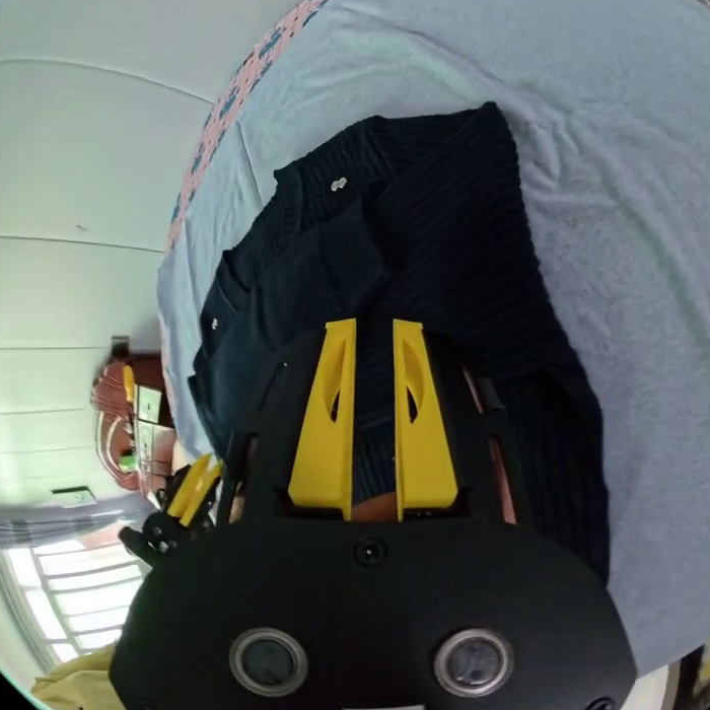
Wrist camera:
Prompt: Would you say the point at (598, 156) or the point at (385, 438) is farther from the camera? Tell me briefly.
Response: The point at (385, 438).

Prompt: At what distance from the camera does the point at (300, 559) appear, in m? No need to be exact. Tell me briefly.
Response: Looks like 0.05 m.

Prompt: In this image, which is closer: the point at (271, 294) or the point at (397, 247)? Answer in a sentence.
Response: Pretty sure it's the point at (397, 247).

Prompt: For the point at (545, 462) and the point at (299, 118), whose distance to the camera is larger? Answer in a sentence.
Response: The point at (299, 118) is deeper.

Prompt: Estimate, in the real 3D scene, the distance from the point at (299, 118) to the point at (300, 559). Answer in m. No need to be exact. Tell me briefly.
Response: Straight line: 0.48 m.

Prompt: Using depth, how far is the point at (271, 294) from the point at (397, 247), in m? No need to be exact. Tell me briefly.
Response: Roughly 0.19 m in a straight line.

